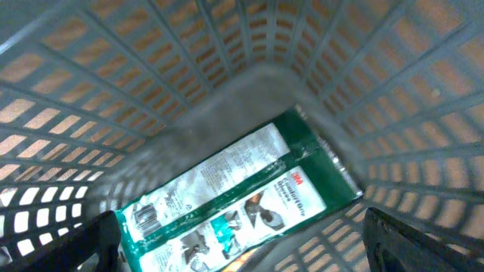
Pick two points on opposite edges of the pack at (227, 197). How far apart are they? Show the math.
Physical size ≈ 13.1 cm
Endpoints: (205, 160), (256, 246)
Apparent size = √((256 − 205)² + (246 − 160)²) = 100 px
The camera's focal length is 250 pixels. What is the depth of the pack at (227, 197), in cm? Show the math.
Distance from the camera = focal length × physical size / apparent size = 250 × 13.1 / 100 = 32.8 cm
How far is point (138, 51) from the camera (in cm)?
20.2
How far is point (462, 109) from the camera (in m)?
0.154
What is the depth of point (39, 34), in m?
0.145
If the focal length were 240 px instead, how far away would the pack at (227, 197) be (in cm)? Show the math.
Distance from the camera = focal length × physical size / apparent size = 240 × 13.1 / 100 = 31.4 cm
